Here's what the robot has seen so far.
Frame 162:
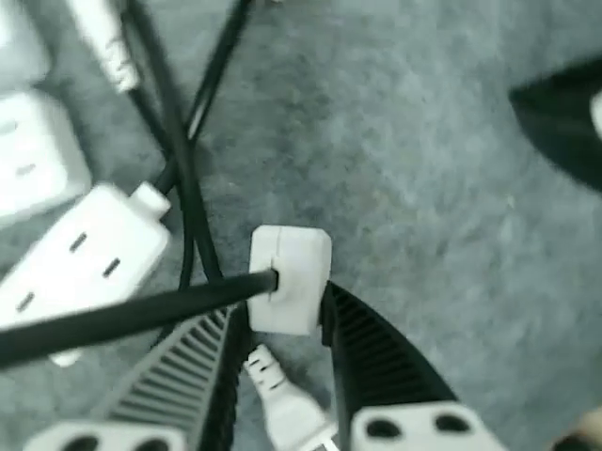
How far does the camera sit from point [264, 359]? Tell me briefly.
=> 4.9 inches, roughly.
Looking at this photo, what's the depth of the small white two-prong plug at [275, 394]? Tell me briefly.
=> Around 4.8 inches.
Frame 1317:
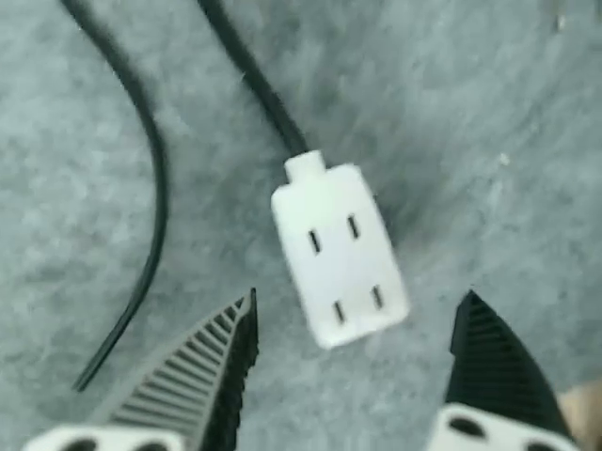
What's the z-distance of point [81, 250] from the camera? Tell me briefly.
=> Around 4.7 inches.
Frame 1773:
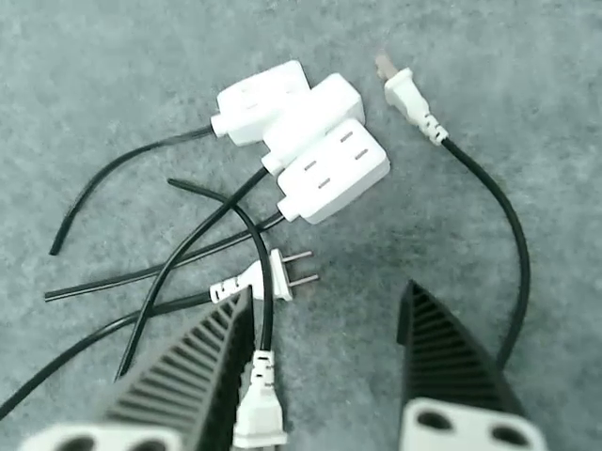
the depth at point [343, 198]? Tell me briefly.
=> 7.0 inches, roughly.
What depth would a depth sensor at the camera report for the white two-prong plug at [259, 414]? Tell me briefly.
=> Roughly 6.5 inches.
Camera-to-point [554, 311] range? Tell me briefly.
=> Depth: 6.3 inches.
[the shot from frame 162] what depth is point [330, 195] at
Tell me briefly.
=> The depth is 4.6 inches.
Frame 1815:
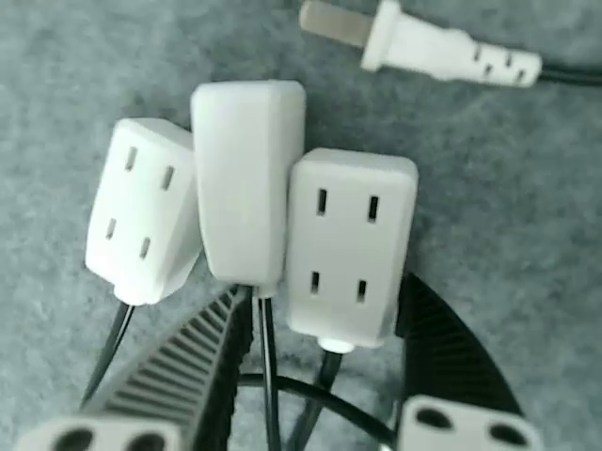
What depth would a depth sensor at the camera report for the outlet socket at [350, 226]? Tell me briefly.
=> The depth is 4.6 inches.
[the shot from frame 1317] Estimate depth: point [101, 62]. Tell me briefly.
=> The camera is 4.1 inches from point [101, 62].
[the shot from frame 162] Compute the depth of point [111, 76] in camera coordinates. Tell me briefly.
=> Maybe 4.2 inches.
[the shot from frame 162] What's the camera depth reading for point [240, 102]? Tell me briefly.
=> About 4.4 inches.
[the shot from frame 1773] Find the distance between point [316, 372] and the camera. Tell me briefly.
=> About 6.8 inches.
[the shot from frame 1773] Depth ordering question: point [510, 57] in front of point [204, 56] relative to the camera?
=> yes
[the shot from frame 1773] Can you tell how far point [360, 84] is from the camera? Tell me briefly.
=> 7.7 inches from the camera.
